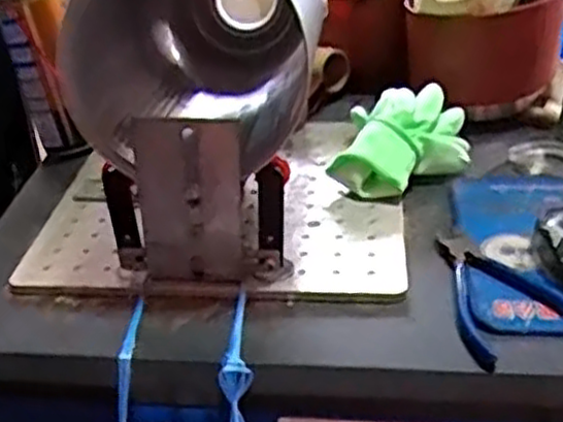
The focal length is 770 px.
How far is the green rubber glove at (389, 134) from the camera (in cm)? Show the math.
Edges: (328, 165), (470, 164)
Actual size ≈ 12.2 cm
Size in the image = √((470 - 328)² + (165 - 164)²) = 142 px
Distance from the camera = focal length · actual size / size in the image = 770 · 12.2 / 142 = 66.2 cm
